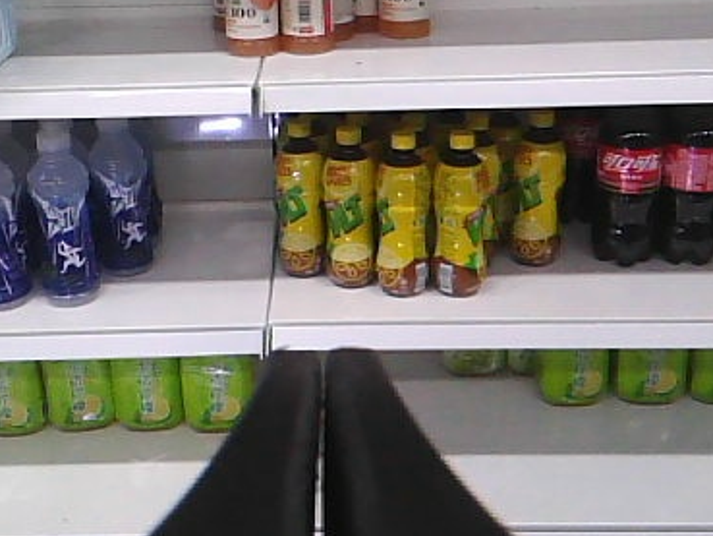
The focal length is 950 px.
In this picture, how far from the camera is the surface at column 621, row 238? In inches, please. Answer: It's roughly 48.4 in from the lens.
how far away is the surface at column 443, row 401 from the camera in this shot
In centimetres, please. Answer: Roughly 141.4 cm from the viewpoint.
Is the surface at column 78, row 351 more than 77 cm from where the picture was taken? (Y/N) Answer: Y
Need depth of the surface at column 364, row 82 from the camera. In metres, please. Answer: It's about 0.997 m away.
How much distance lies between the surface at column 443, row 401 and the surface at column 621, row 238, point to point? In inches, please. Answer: About 14.2 in.
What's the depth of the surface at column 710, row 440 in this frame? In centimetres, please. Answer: Its depth is about 134.0 cm.
